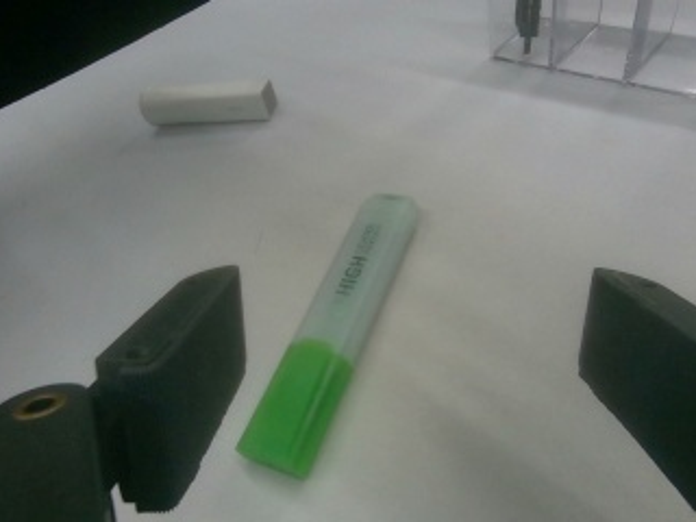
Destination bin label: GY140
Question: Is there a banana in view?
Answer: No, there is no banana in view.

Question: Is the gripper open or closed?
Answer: The gripper is open.

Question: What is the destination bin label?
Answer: GY140

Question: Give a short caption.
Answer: Highlighter between gripper fingers on a white surface

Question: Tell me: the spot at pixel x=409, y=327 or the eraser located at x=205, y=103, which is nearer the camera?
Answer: the spot at pixel x=409, y=327

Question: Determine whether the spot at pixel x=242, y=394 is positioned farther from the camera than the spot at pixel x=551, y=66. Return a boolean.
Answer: false

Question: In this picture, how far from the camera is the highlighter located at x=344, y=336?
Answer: 166mm

